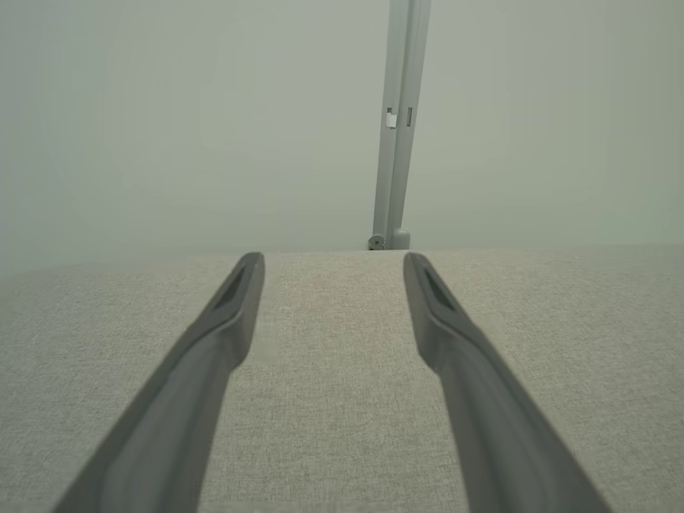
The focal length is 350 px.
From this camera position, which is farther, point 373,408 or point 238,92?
point 238,92

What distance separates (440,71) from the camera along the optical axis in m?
0.63

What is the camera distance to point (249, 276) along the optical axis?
0.300 feet

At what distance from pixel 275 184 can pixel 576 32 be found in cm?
61.6

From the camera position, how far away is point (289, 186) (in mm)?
686

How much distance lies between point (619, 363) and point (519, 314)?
3.18 inches

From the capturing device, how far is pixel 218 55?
0.56 m

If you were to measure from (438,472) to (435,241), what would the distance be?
645 mm

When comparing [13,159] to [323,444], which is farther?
[13,159]

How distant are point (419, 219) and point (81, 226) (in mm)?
708

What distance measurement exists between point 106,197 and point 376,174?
0.53 metres

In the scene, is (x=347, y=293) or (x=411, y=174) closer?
(x=347, y=293)

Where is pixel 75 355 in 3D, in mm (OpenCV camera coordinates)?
(-216, 81, 270)

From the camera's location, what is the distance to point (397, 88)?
0.63m

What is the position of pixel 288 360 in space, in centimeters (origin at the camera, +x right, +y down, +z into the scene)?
(-4.1, 8.1, 27.2)

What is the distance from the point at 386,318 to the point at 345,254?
0.15 meters

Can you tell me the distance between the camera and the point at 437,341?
0.265 ft

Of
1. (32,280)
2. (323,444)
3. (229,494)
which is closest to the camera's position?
(229,494)

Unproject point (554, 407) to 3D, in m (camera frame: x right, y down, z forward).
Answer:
(0.148, 0.105, 0.249)

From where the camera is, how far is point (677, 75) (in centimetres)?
67.8

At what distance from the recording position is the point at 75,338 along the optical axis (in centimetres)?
28.7

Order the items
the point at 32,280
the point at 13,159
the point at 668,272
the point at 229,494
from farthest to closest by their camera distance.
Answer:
the point at 13,159 > the point at 668,272 > the point at 32,280 > the point at 229,494

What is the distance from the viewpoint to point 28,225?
0.65 meters
